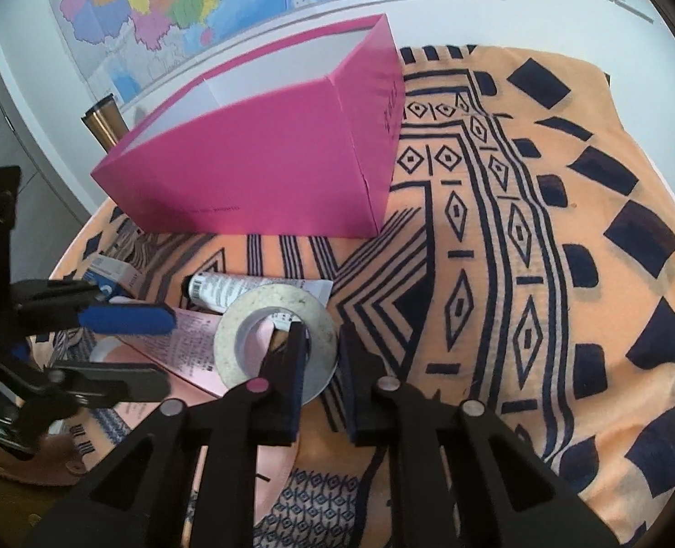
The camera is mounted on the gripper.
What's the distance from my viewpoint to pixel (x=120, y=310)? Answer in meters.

0.114

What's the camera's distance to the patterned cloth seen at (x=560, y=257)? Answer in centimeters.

12.8

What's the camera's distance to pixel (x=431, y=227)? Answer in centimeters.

16.9

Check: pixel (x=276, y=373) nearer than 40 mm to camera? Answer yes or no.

no

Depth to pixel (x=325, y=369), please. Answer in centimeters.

11.5

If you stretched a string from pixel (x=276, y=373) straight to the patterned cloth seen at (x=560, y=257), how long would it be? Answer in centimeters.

16.3

